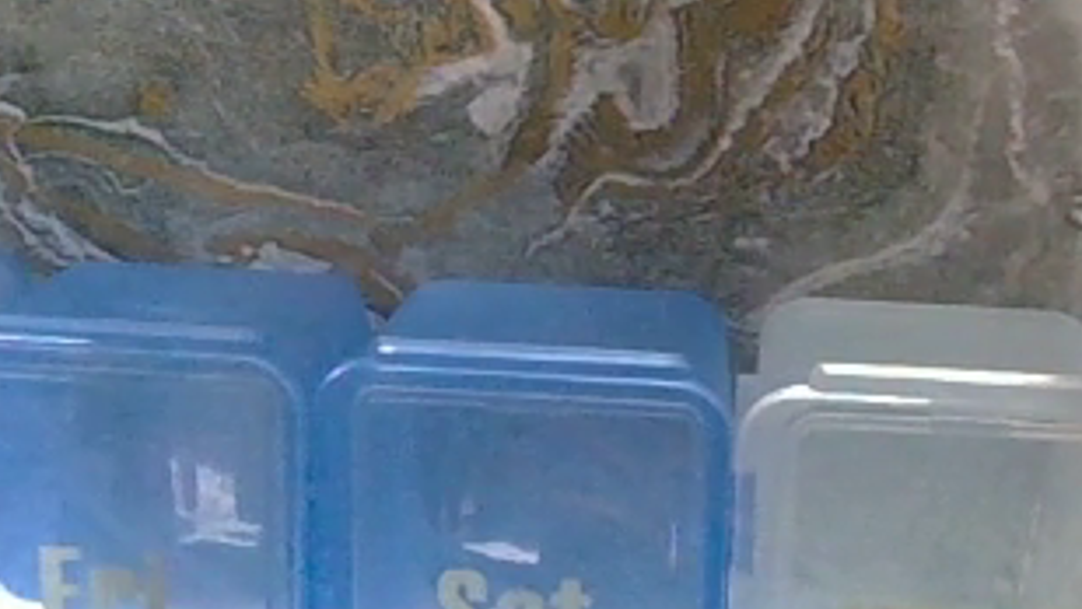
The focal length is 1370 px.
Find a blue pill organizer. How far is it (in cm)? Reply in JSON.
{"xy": [344, 579], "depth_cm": 9.4}
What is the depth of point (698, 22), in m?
0.106
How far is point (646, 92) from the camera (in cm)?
10.8
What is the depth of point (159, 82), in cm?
11.1
